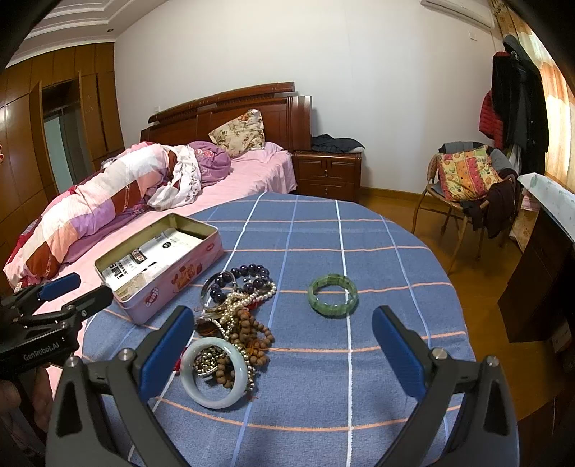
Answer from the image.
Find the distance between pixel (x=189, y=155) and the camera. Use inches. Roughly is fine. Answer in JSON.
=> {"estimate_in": 44}
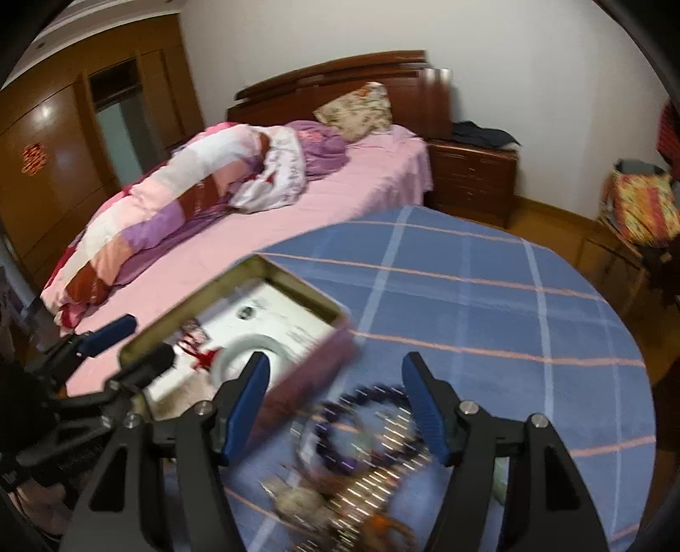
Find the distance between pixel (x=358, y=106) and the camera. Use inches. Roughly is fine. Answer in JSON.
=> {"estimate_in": 50}
